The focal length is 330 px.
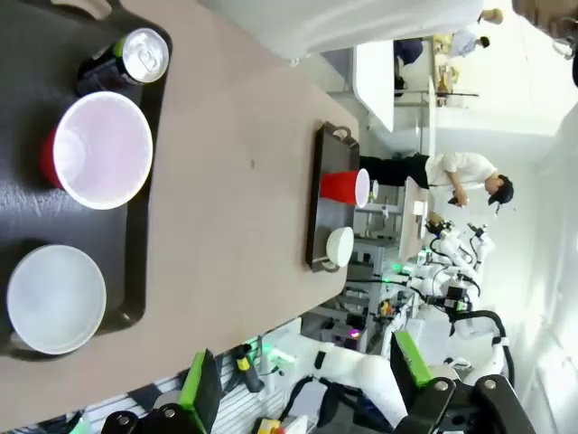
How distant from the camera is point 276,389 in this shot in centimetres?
102.1

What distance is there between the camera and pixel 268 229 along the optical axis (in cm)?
67.0

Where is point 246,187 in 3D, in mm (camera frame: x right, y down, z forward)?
(-77, -62, 591)

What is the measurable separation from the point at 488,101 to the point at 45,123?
4.582 m

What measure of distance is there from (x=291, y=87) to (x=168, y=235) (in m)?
0.432

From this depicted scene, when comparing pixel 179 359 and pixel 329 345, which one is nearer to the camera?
pixel 179 359

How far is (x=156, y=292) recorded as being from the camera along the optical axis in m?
0.435

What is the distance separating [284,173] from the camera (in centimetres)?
69.5

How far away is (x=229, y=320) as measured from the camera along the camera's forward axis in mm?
590

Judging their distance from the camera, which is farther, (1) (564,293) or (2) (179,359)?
(1) (564,293)

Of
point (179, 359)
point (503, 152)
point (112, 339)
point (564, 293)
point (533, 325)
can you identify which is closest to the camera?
point (112, 339)

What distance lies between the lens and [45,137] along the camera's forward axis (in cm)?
26.8

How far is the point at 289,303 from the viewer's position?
2.579 ft

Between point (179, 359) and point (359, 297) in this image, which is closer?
point (179, 359)

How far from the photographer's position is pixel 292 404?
1.104m

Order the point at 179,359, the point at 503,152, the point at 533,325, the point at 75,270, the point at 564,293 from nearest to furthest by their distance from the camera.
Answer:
the point at 75,270 < the point at 179,359 < the point at 564,293 < the point at 533,325 < the point at 503,152

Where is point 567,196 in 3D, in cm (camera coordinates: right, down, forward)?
(344.3, -31.3, 297.8)

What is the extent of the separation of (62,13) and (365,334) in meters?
3.003

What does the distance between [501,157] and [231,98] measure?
15.469 ft

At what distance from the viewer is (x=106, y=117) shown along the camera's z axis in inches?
10.32

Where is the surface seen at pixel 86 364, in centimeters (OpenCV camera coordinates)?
(-25.8, 18.2, 33.4)

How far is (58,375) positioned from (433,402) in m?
0.410

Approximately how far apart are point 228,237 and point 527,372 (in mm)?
4621
